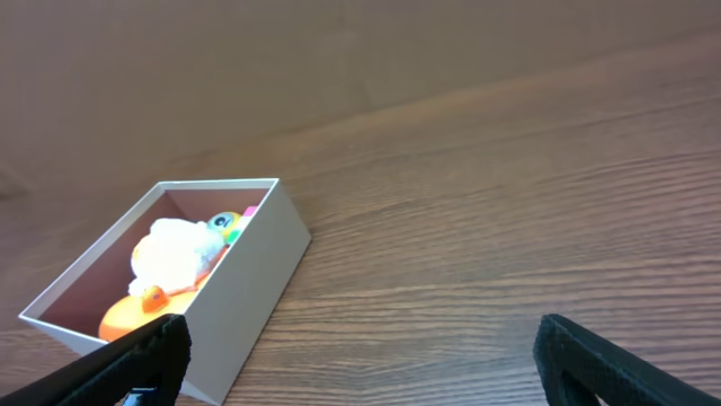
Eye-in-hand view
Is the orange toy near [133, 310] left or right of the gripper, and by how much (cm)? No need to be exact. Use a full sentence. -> Lining my fingers up with the orange toy near [133, 310] takes a sideways move of 21 cm left.
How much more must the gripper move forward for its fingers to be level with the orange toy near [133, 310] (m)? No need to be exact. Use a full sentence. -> The axial distance from the jaws to the orange toy near [133, 310] is 0.19 m.
